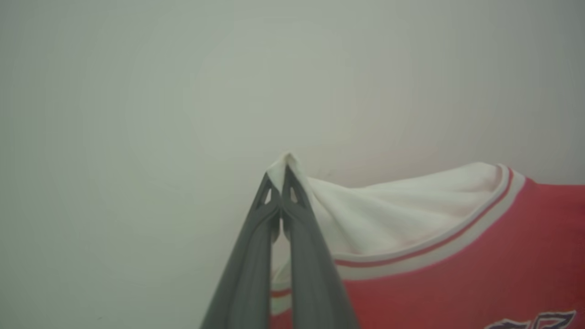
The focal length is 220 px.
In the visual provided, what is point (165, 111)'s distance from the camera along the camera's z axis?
23.8 cm

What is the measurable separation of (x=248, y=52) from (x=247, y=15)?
4.0cm

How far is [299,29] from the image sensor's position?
0.252 meters

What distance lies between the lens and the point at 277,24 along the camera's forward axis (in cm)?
24.8

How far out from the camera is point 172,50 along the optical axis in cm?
23.6

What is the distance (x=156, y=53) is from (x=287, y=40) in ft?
0.463

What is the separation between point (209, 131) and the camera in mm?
245

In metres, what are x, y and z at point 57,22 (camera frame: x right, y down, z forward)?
(-0.238, -0.138, 0.214)

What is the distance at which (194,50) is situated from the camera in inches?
9.42

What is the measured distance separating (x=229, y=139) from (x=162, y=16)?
0.146m

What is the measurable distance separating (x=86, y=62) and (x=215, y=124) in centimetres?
14.0

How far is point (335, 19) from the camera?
255 mm

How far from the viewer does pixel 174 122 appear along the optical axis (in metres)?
0.240

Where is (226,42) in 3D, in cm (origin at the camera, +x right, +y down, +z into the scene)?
(-7.0, -12.4, 24.3)
